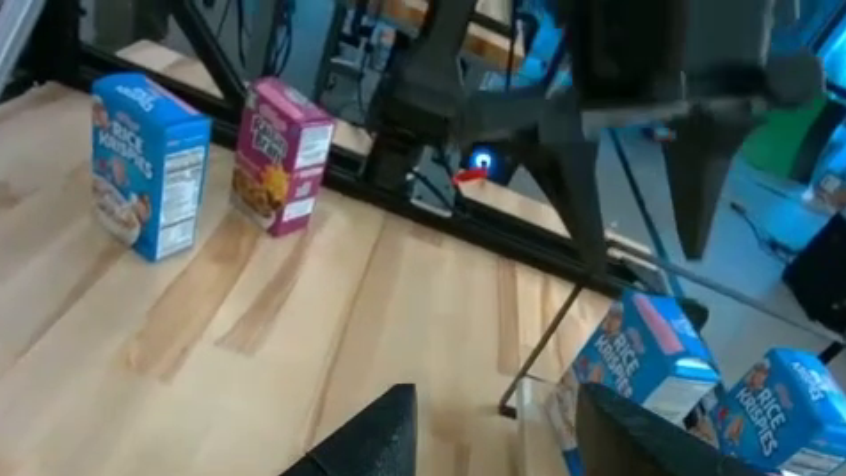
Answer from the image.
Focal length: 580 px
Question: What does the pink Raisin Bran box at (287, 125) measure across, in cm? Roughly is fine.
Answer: 8

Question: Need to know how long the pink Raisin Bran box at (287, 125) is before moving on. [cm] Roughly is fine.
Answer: 12

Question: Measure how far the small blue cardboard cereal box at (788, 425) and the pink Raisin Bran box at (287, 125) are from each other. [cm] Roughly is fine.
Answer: 44

